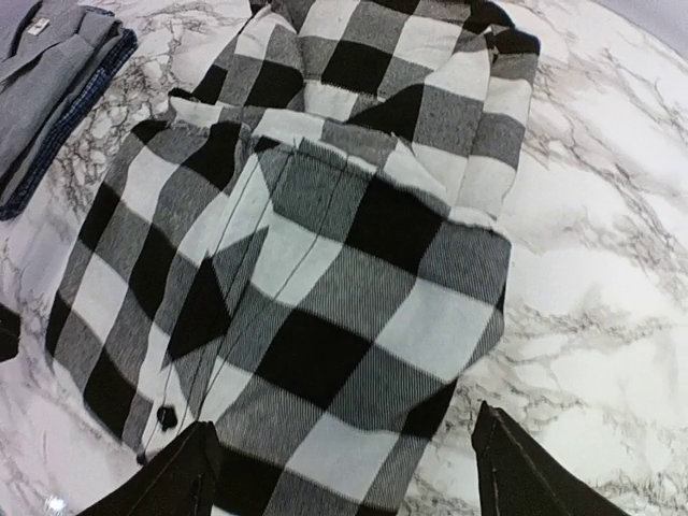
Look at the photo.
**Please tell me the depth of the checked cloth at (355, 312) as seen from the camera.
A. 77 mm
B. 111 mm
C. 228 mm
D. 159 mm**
D. 159 mm

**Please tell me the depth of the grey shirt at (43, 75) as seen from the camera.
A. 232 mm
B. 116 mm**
A. 232 mm

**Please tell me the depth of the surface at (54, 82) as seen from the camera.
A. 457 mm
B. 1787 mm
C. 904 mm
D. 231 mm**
D. 231 mm

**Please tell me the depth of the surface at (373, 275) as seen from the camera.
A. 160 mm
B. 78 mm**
A. 160 mm

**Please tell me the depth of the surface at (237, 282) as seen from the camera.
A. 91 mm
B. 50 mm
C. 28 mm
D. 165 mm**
D. 165 mm

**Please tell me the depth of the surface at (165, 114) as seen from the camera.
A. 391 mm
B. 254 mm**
B. 254 mm

